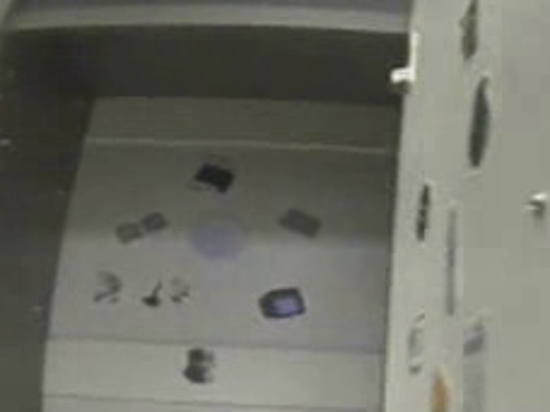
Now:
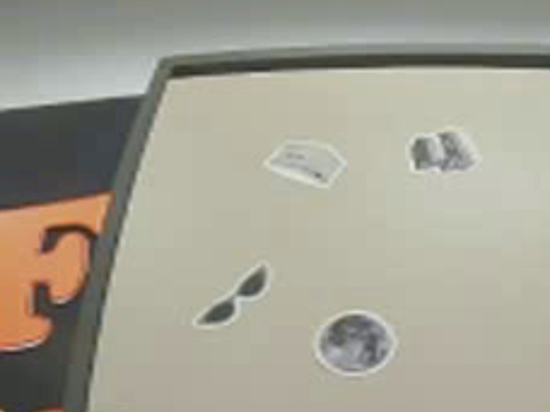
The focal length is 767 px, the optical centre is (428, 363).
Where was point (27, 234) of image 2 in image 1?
out of view
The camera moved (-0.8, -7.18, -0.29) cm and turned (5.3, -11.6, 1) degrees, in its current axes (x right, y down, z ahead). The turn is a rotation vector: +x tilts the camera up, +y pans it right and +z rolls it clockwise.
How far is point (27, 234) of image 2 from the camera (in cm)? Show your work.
Match in image 1: out of view, so can't triangulate
Depth by eye ~ 115.6 cm
